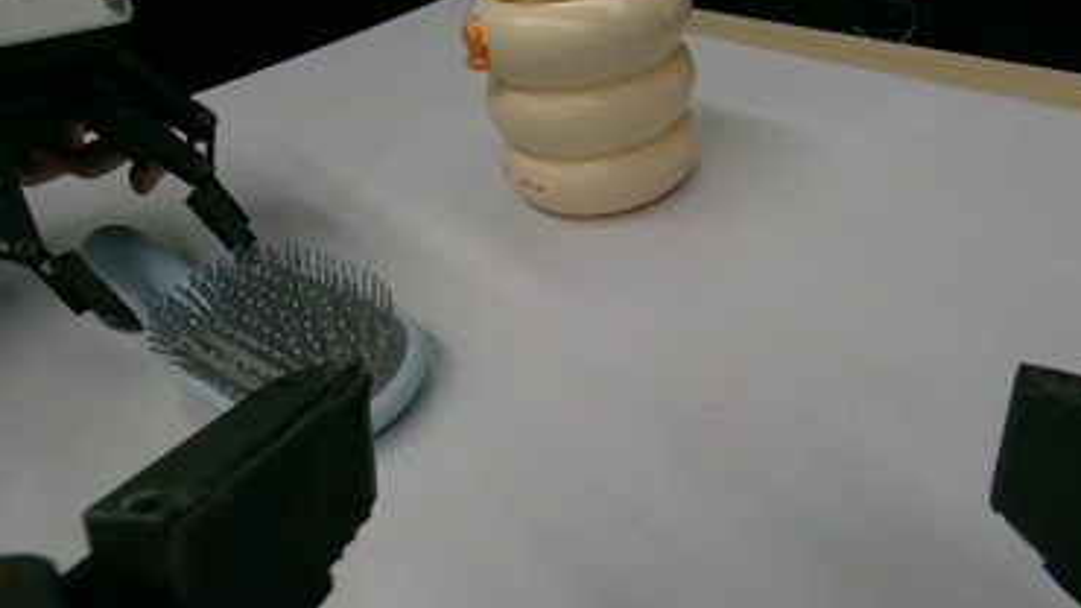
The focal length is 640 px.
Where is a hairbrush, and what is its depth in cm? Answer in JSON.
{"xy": [270, 311], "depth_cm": 24.9}
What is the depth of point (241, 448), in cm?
6.1
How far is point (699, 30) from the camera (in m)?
0.548
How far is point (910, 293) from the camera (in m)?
0.249
